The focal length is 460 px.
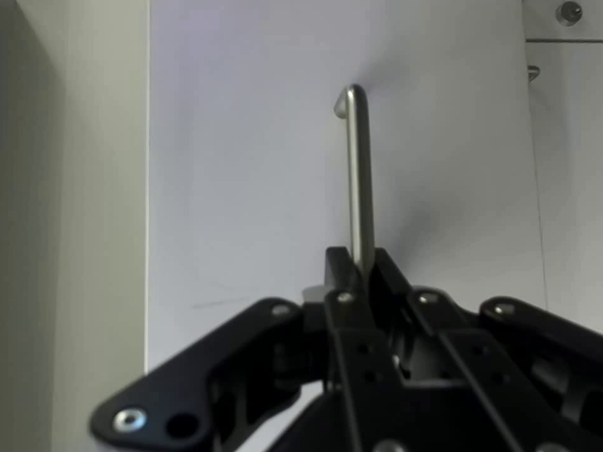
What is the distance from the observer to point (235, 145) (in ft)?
0.612

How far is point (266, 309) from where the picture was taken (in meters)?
0.119

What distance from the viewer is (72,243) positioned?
0.974 metres

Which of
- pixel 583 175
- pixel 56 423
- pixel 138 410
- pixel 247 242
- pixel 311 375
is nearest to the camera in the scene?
pixel 138 410

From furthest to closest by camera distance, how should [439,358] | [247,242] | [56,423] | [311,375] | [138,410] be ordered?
1. [56,423]
2. [247,242]
3. [311,375]
4. [439,358]
5. [138,410]

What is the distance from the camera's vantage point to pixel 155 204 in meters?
0.176

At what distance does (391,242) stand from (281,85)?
0.079 meters

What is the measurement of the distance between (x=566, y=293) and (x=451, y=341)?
0.423 metres

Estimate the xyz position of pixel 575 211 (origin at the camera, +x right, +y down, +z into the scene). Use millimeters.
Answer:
(271, -14, 475)

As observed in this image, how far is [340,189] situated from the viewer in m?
0.190

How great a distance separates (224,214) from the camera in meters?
0.182

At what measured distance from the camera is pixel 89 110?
1015mm

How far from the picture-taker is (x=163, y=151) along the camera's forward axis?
0.179 metres

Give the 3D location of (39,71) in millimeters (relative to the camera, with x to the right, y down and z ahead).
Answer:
(-593, -350, 1013)

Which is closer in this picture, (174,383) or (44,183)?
(174,383)

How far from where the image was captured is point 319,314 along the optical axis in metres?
0.127

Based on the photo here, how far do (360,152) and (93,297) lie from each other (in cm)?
94.5

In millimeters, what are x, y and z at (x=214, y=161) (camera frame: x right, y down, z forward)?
(-35, -26, 184)

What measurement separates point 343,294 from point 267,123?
0.294 ft

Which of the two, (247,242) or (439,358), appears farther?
(247,242)

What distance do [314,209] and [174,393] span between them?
0.365 feet

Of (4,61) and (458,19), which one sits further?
(4,61)

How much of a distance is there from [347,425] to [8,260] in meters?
1.086
